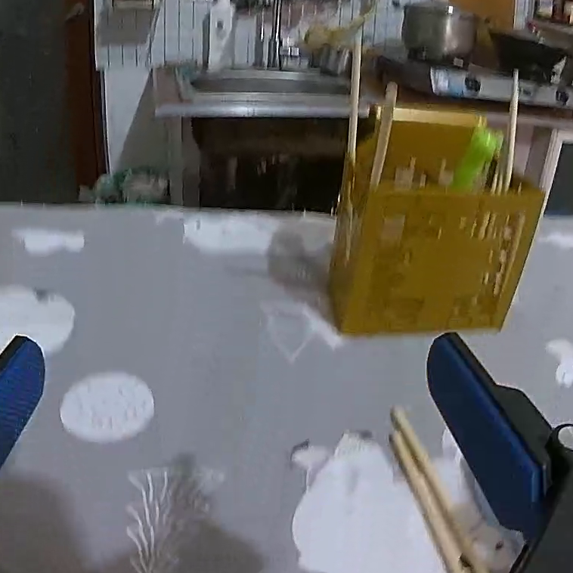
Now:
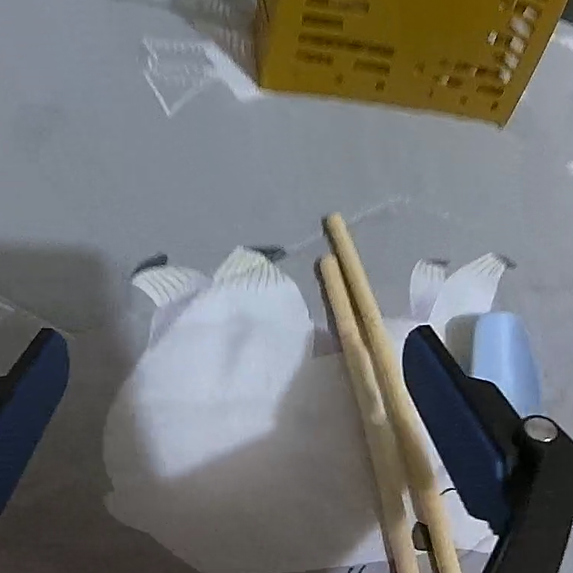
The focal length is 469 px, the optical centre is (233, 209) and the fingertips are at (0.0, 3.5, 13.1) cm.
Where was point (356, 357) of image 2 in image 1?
[417, 481]
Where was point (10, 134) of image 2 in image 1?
[191, 374]
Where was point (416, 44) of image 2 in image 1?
[436, 294]
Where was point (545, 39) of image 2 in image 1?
[524, 256]
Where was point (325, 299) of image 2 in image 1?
[396, 455]
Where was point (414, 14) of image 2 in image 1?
[433, 278]
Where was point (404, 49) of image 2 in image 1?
[429, 298]
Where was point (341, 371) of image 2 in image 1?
[410, 490]
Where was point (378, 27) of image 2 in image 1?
[412, 289]
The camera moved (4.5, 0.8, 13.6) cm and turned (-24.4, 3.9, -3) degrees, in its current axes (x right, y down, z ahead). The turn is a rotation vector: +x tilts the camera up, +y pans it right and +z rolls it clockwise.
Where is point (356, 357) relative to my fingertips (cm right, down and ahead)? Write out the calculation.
In image 1: (417, 481)
Lens distortion: too large to triangulate
Estimated depth ≈ 14.1 cm
Right of the camera ≈ 3.9 cm
Down from the camera ≈ 4.7 cm
Offset = (right, down, depth) − fingertips = (3.9, 4.7, 14.1) − (0.0, 3.5, 13.1) = (3.9, 1.2, 1.0) cm
Would closing now pinch that exact spot? maybe
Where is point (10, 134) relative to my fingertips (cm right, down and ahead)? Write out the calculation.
In image 1: (191, 374)
Lens distortion: too large to triangulate
Estimated depth ≈ 18.5 cm
Right of the camera ≈ -9.6 cm
Down from the camera ≈ -3.3 cm
Offset = (right, down, depth) − fingertips = (-9.6, -3.3, 18.5) − (0.0, 3.5, 13.1) = (-9.6, -6.8, 5.4) cm
Would closing now pinch that exact spot? no
